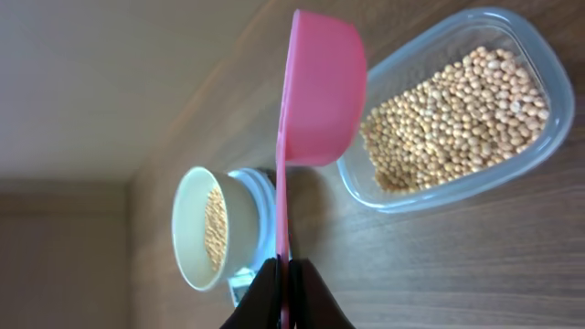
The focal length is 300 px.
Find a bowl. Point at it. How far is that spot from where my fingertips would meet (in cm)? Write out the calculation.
Where the fingertips would meet: at (288, 272), depth ≈ 9.5 cm
Bowl: at (199, 183), depth ≈ 46.1 cm
Forward = object depth - fingertip depth = 46.1 - 9.5 = 36.6 cm
Right of the fingertips ≈ -13.9 cm
Down from the fingertips ≈ -0.5 cm
Straight-line distance = sqrt(forward^2 + right^2 + down^2) = sqrt(36.6^2 + (-13.9)^2 + (-0.5)^2) = 39.2 cm
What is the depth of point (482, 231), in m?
0.245
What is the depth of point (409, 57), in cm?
23.0
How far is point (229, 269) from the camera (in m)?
0.365
